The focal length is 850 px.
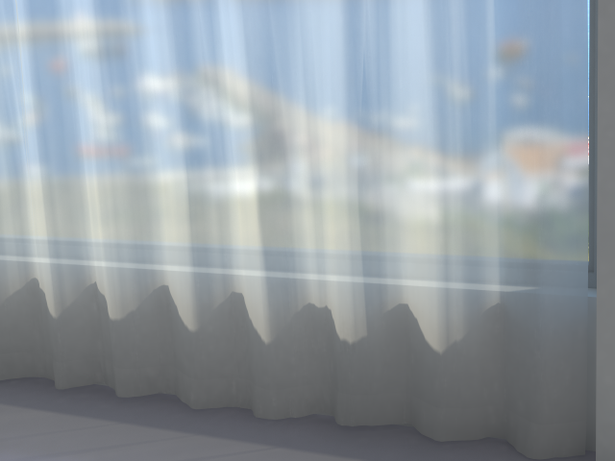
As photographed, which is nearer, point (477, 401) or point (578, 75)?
point (578, 75)

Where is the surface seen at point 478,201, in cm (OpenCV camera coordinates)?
(52, -9, 259)

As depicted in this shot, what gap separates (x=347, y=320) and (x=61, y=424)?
1.15 metres

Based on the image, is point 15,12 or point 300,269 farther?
point 15,12

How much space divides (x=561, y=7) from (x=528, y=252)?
71 cm

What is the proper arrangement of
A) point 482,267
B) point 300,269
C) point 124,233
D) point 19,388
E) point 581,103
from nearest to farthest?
point 581,103 < point 482,267 < point 300,269 < point 124,233 < point 19,388

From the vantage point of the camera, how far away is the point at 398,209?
274 centimetres

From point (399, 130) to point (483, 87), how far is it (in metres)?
0.31

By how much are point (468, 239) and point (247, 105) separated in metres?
0.86

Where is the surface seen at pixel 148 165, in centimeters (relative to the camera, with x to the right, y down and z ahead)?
(-58, -24, 319)

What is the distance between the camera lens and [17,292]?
358 centimetres

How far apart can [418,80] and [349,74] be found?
23 centimetres

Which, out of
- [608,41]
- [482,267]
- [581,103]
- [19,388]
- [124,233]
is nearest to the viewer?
[608,41]

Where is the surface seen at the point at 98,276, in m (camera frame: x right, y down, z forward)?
(-0.81, 0.18, 3.38)

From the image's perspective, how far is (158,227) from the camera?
3223 mm

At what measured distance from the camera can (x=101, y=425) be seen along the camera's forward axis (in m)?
3.11

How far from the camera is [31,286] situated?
358cm

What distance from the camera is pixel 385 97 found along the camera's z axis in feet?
8.79

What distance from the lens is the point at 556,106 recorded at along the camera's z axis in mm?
2381

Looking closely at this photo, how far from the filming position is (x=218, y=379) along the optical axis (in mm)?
3166

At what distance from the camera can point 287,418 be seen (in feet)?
10.0

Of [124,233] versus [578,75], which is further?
[124,233]

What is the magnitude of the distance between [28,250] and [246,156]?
1171 mm
